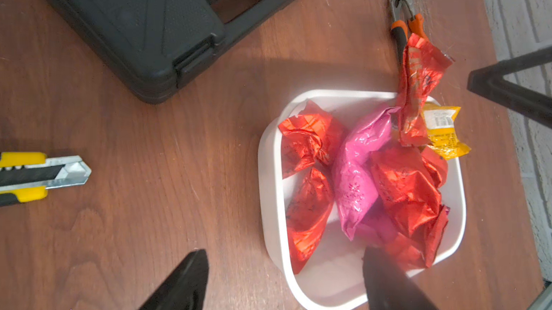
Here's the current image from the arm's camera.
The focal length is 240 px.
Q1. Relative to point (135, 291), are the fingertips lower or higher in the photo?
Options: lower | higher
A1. higher

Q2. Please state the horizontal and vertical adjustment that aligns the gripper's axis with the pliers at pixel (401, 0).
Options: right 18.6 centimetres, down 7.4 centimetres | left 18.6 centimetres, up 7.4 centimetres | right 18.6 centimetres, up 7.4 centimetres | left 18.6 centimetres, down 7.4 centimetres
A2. right 18.6 centimetres, up 7.4 centimetres

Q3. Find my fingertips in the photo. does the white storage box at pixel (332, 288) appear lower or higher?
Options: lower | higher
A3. lower

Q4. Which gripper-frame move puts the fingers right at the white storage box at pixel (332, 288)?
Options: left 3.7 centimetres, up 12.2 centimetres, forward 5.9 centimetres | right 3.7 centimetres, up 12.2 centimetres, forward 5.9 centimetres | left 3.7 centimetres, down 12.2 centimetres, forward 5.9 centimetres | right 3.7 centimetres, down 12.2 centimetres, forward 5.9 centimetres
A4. right 3.7 centimetres, down 12.2 centimetres, forward 5.9 centimetres

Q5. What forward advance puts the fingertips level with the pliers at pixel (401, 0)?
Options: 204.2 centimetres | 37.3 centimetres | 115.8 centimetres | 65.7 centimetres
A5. 37.3 centimetres

